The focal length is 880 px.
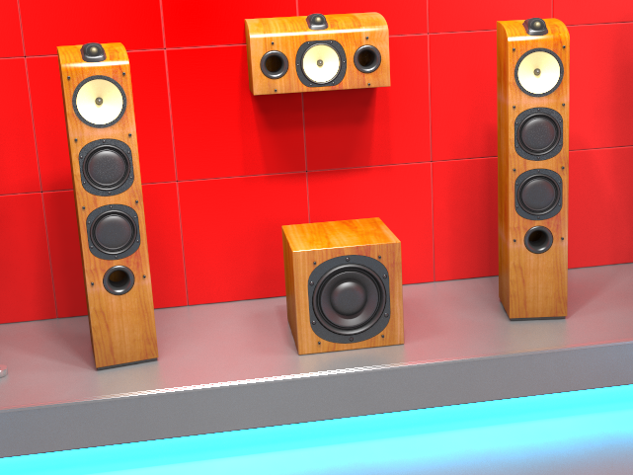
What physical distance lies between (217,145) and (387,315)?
0.95m

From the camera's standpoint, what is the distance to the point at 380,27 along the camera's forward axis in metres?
3.08

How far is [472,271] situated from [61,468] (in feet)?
5.74

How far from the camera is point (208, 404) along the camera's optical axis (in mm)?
2733

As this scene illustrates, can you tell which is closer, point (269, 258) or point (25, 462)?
point (25, 462)

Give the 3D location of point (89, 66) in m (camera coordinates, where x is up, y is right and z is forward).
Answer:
(0.52, -0.69, 2.66)

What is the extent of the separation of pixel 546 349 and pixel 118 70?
1.62m

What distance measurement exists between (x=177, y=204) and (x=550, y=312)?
1.44m

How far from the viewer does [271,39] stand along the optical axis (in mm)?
3025

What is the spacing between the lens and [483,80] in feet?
11.2

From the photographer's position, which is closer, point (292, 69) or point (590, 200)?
point (292, 69)

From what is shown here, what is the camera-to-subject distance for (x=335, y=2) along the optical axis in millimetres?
3251

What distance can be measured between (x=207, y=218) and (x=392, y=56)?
3.10 ft

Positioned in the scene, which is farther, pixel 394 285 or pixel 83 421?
pixel 394 285

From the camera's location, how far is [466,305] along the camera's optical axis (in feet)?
10.8

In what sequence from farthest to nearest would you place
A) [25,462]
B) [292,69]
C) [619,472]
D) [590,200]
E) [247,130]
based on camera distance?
[590,200]
[247,130]
[292,69]
[25,462]
[619,472]

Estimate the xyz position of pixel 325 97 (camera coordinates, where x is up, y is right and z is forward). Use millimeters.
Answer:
(538, 34, 3336)

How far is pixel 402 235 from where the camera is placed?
3518mm

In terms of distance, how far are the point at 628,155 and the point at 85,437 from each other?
7.75ft

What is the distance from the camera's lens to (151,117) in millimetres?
3264

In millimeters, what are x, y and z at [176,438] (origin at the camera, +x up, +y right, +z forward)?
(-667, -465, 2945)

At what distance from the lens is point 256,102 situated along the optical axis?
3.30m

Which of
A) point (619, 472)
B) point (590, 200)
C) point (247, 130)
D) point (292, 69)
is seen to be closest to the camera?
point (619, 472)
